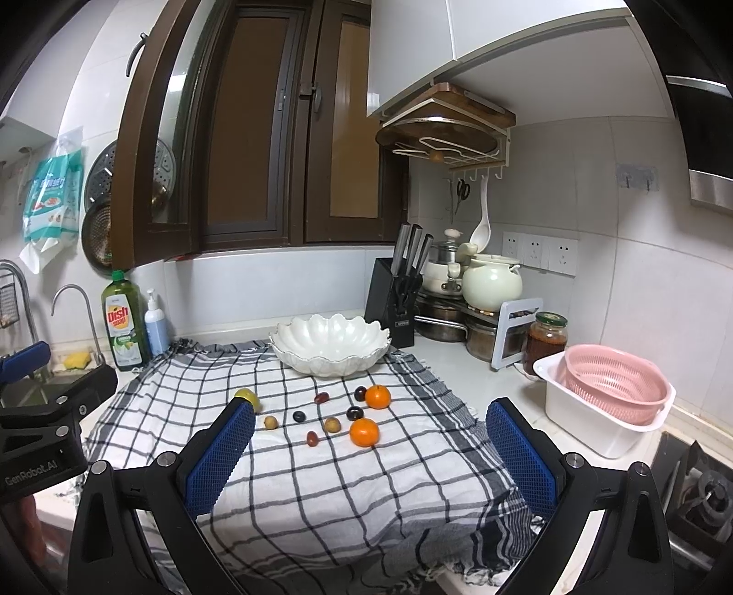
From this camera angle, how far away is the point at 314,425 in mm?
433

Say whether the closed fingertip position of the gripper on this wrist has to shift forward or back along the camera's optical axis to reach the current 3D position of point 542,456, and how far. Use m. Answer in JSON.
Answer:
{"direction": "back", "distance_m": 0.061}

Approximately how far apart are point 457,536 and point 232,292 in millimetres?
732

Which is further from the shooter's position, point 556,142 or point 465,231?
point 465,231

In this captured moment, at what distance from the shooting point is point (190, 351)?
63.4cm

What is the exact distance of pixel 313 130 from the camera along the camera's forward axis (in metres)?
0.713

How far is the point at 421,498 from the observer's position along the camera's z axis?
0.955ft

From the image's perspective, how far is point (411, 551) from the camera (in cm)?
22.1

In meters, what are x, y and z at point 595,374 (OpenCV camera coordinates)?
(0.495, 0.130, 0.466)

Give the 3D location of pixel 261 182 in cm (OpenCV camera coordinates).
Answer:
(-34.6, -42.1, 78.0)

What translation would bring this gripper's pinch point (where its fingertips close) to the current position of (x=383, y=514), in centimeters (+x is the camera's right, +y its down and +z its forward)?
(1.4, 20.0, 14.6)

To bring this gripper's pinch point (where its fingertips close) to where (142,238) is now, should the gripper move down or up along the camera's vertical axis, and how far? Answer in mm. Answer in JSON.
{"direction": "up", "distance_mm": 173}

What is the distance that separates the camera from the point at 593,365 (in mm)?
468

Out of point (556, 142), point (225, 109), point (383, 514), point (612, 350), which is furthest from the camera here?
point (225, 109)

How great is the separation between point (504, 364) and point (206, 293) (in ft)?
2.579

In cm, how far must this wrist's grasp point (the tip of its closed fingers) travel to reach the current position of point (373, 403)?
37.0

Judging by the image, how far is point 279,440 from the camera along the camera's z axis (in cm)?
38.9

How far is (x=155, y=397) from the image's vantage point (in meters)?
0.437

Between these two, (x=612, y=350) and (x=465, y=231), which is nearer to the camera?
(x=612, y=350)

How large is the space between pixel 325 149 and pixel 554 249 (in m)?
0.717

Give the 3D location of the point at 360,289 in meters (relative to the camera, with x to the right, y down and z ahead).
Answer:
(-0.031, -0.079, 0.869)

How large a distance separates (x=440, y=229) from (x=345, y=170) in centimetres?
37.3

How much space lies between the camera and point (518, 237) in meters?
0.711

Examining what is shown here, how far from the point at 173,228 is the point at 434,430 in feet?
2.189

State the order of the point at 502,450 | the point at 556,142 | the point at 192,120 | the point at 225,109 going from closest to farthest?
the point at 502,450 → the point at 192,120 → the point at 556,142 → the point at 225,109

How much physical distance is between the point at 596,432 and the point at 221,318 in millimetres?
885
